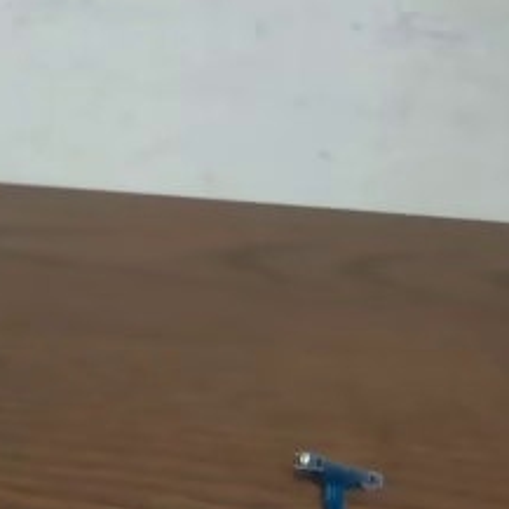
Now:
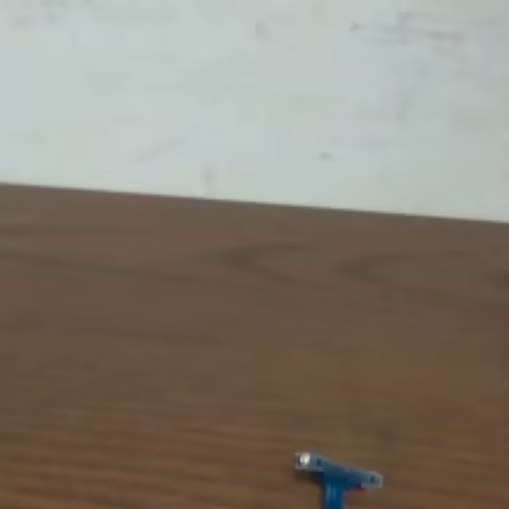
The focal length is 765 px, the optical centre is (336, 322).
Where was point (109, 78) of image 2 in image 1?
[109, 77]
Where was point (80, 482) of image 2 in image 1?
[81, 481]
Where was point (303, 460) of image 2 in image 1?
[303, 461]
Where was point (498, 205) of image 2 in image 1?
[499, 205]
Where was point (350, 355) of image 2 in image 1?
[351, 355]
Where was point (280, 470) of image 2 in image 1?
[280, 470]
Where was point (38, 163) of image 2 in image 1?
[39, 161]
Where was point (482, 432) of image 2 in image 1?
[483, 433]
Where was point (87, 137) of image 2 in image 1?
[88, 135]
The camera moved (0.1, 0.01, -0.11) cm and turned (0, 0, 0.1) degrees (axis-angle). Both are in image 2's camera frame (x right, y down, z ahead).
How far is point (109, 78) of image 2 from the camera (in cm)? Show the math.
Match in image 1: (109, 77)
Lens distortion: small
Without the rotation = (109, 77) rotated by (0, 0, -0.1) degrees = (109, 77)
Parallax in y = 77 - 78 = -1 px, too small to triangulate
Estimated depth ≈ 56.3 cm
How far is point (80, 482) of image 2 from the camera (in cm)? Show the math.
Match in image 1: (81, 481)
Lens distortion: small
Without the rotation = (81, 481) rotated by (0, 0, -0.1) degrees = (81, 481)
Parallax in x = 81 - 80 = 1 px, too small to triangulate
Estimated depth ≈ 34.0 cm
